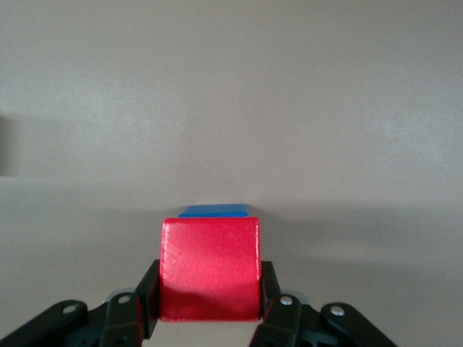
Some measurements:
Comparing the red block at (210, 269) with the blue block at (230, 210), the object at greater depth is the blue block.
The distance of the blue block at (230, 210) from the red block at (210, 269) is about 7.5 centimeters.
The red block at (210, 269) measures 4.8 centimeters across.
